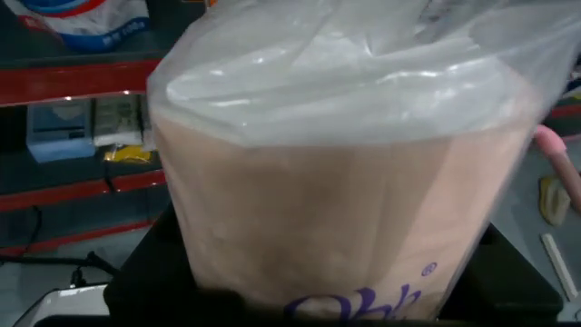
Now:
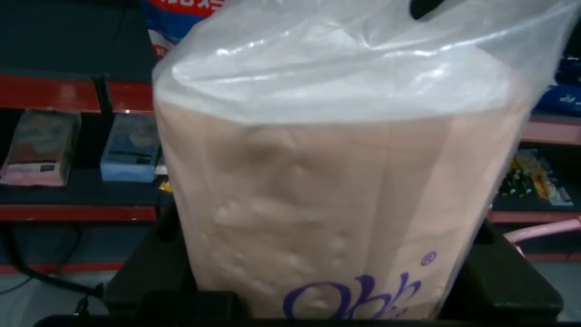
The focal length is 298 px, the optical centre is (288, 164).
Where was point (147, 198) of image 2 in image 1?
[93, 172]
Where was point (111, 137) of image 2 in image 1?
[30, 114]
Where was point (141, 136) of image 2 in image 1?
[66, 107]
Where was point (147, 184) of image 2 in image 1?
[89, 158]
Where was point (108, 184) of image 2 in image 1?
[45, 166]
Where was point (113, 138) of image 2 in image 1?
[33, 115]
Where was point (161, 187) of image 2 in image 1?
[106, 158]
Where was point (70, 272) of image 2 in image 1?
[43, 249]
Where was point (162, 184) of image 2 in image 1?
[107, 155]
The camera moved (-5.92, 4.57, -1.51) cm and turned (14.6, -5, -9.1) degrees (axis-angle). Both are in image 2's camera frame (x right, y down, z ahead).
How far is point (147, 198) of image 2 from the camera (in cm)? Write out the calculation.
In image 1: (93, 172)
Lens distortion: small
Corrected for the turn = (93, 172) rotated by (-14.6, 5, 9.1) degrees = (119, 219)
Parallax in x = 119 - 147 = -28 px
Pixels from centre = 119 - 288 = -169 px
Depth = (focal length · move right - pixels from centre · move ahead) / parallax = (298 · (-5.92) - (-169) · (-1.51)) / (-28) = (-1764.16 - 255.19) / (-28) = -2019.35 / (-28) = 72.1 cm
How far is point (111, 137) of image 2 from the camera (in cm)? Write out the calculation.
In image 1: (30, 114)
Lens distortion: small
Corrected for the turn = (30, 114) rotated by (-14.6, 5, 9.1) degrees = (82, 156)
Parallax in x = 82 - 111 = -29 px
Pixels from centre = 82 - 288 = -206 px
Depth = (focal length · move right - pixels from centre · move ahead) / parallax = (298 · (-5.92) - (-206) · (-1.51)) / (-29) = (-1764.16 - 311.06) / (-29) = -2075.22 / (-29) = 71.6 cm
